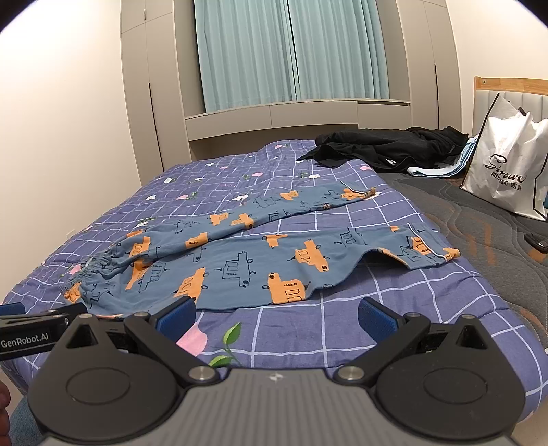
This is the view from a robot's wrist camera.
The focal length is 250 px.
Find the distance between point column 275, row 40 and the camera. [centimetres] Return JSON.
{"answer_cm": 184}

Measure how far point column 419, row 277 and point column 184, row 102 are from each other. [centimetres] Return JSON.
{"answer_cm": 211}

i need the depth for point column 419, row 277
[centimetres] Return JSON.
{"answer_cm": 28}

